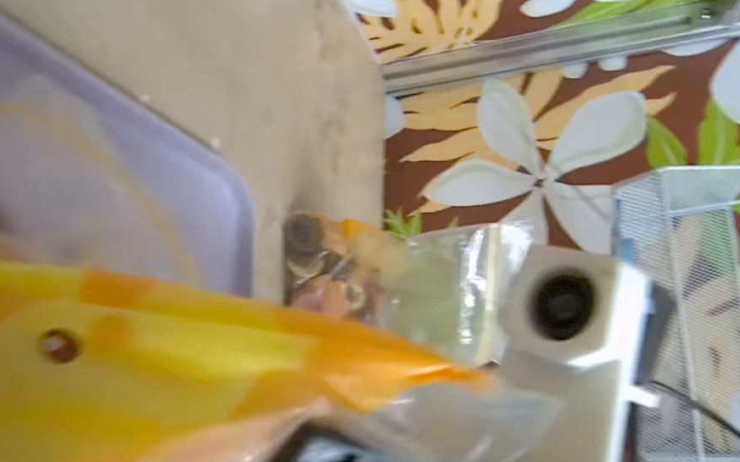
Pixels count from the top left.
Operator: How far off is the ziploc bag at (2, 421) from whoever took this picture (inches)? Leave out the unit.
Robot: 3.6
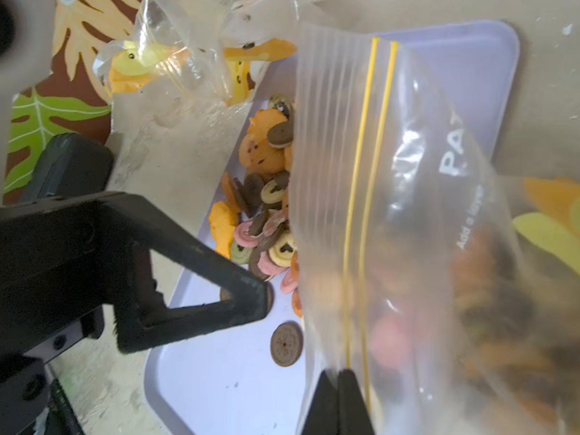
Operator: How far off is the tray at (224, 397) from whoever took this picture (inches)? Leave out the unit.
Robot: 11.7
